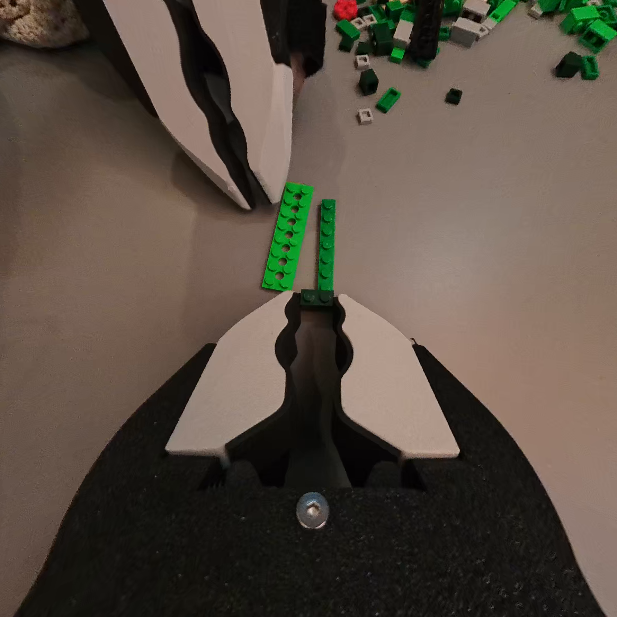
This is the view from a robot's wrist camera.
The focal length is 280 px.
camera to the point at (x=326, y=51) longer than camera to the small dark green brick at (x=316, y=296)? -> Yep.
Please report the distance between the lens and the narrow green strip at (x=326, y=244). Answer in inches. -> 6.0 in.
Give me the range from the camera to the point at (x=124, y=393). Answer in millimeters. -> 139 mm.
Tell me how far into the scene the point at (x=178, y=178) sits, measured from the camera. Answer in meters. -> 0.169 m.
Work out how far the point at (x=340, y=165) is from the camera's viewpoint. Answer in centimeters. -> 17.0 cm.
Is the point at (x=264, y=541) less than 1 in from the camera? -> Nope.
